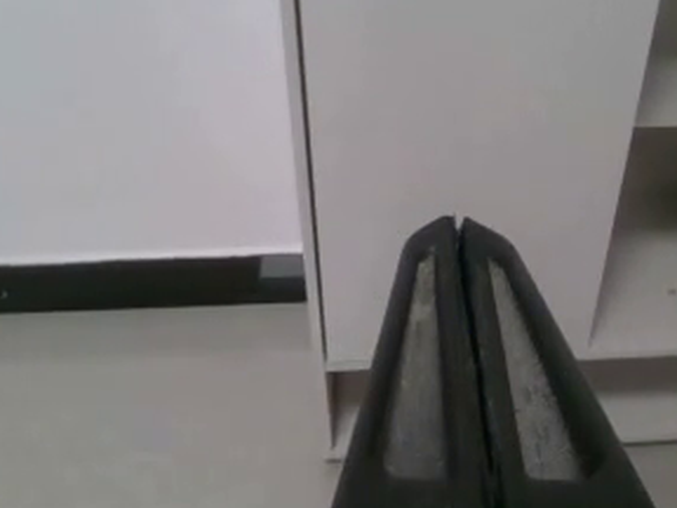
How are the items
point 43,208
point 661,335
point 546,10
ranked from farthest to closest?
1. point 43,208
2. point 661,335
3. point 546,10

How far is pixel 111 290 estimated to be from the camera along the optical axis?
0.840 metres

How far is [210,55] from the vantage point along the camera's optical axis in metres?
0.712

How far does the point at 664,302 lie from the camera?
2.206ft

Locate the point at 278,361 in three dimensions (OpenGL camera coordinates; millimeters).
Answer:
(-63, -110, -790)

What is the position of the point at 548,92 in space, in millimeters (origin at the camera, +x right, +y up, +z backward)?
(133, 103, -482)

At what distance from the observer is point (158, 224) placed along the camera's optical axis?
31.80 inches

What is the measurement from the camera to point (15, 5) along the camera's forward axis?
0.687 meters

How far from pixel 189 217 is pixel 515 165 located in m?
0.401

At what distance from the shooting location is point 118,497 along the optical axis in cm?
68.5

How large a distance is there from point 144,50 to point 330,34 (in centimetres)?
30.9

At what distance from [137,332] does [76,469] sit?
0.542 feet

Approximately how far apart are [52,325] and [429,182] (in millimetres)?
502

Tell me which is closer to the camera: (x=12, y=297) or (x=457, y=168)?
(x=457, y=168)

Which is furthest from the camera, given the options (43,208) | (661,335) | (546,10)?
(43,208)

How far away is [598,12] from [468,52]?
0.081 metres

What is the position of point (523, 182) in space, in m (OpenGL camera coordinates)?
(0.126, 0.050, -0.521)

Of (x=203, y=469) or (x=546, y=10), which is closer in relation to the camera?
(x=546, y=10)

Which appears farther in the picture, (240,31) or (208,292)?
(208,292)

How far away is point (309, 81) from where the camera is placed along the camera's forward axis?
47.2cm

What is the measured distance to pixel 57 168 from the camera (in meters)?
0.771

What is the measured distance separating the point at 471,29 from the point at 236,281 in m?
0.457

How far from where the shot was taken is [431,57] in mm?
467
